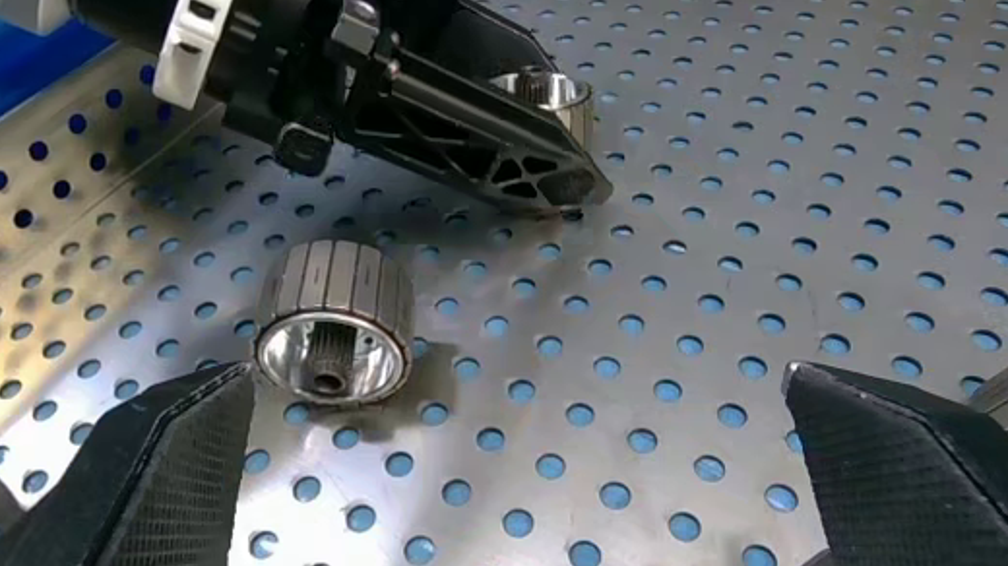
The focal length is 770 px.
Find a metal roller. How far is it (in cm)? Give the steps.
Location: (336, 297)
Opposite edges: (259, 319), (412, 326)
Size in pixels = √((412 − 259)² + (326 − 319)²) = 153 px
Real size ≈ 3.3 cm
Depth = focal length × real size ÷ size in pixels = 770 × 3.3 ÷ 153 = 16.6 cm
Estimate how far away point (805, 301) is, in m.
0.190
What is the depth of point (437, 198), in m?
0.233
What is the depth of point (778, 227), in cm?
20.7
